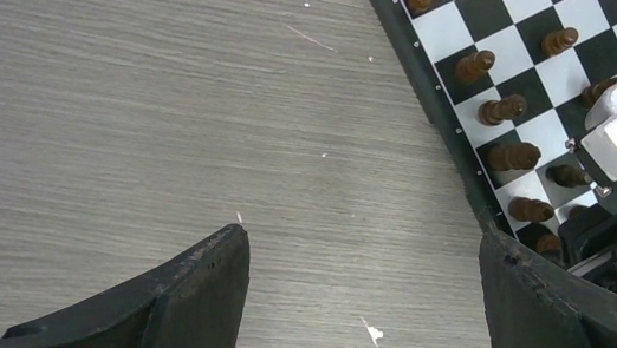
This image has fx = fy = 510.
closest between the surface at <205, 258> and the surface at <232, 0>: surface at <205, 258>
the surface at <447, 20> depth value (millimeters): 330
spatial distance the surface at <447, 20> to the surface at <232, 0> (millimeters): 143
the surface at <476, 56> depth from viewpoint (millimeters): 297
